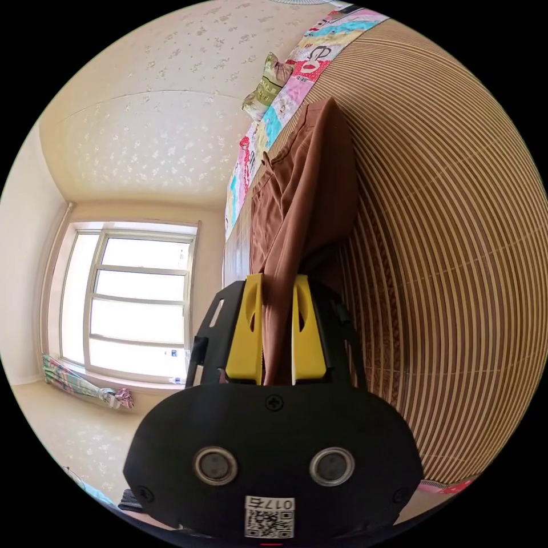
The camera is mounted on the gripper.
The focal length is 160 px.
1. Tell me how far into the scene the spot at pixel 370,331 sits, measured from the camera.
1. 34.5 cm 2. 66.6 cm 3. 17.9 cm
3.
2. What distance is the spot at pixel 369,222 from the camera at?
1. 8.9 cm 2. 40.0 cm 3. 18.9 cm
3.
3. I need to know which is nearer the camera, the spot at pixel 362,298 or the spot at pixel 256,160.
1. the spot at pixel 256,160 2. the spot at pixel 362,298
2.
